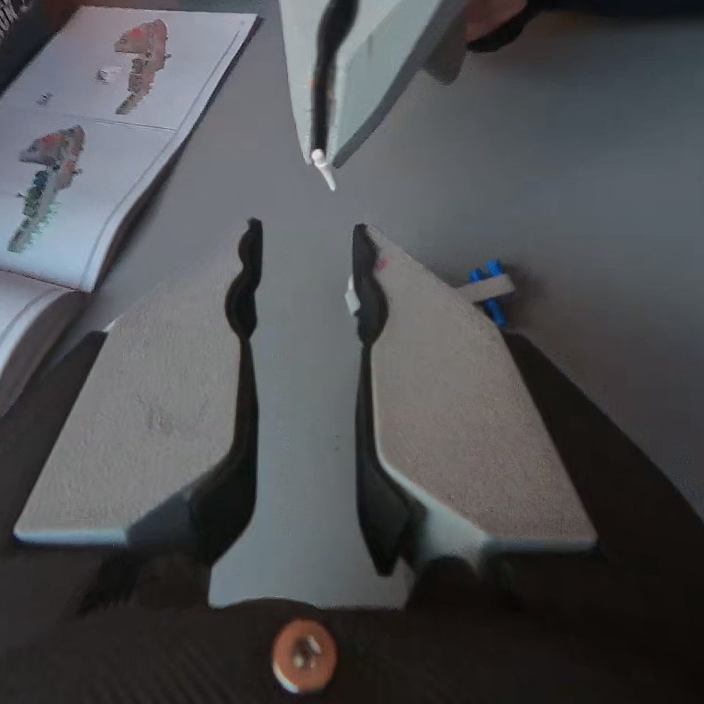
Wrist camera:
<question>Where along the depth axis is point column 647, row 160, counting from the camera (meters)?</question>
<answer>Its depth is about 0.226 m.</answer>
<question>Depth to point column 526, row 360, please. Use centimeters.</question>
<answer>The depth is 9.2 cm.</answer>
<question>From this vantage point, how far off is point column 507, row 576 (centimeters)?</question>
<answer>Roughly 6.6 cm.</answer>
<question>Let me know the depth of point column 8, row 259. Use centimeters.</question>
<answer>It's about 22.3 cm away.</answer>
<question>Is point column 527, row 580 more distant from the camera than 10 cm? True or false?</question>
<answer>false</answer>
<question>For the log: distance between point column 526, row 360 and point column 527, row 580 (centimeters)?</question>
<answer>About 3.7 cm apart.</answer>
